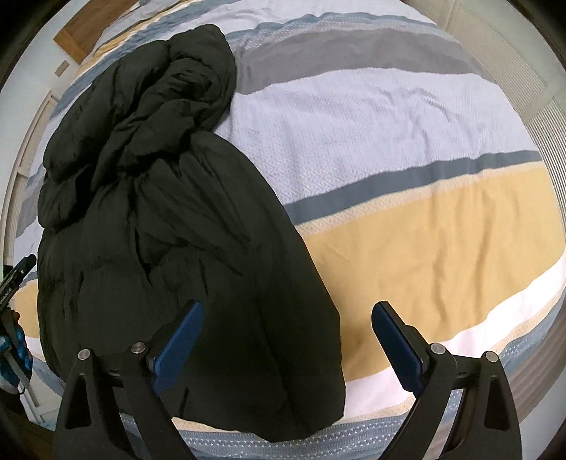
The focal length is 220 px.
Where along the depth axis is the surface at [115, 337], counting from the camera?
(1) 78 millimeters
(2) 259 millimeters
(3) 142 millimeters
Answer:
3
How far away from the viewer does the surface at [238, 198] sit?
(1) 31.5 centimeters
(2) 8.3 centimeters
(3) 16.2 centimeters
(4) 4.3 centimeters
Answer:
3
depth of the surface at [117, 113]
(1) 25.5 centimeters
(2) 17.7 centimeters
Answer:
2
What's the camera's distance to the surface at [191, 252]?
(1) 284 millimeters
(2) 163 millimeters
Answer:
2
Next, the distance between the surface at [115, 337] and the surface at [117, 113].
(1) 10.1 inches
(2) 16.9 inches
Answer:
1
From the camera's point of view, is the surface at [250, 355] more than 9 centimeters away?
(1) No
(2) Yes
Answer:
2
